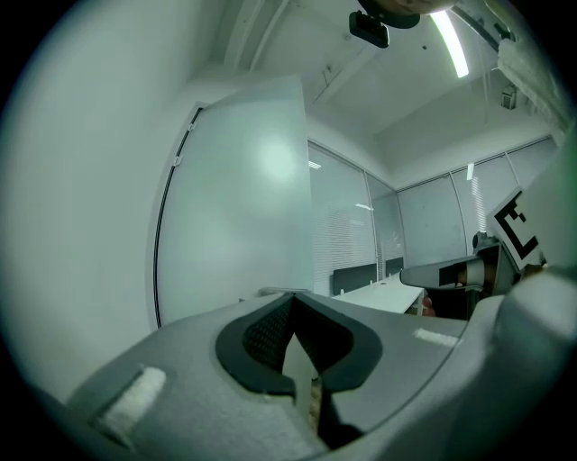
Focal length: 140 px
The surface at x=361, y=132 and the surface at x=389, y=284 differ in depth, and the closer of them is the surface at x=389, y=284.
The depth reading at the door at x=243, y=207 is 86 cm.
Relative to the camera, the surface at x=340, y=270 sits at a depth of 114 cm.
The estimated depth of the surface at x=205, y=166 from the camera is 79 cm.
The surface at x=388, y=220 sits 189 cm from the camera.
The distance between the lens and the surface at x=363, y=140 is 205 cm.
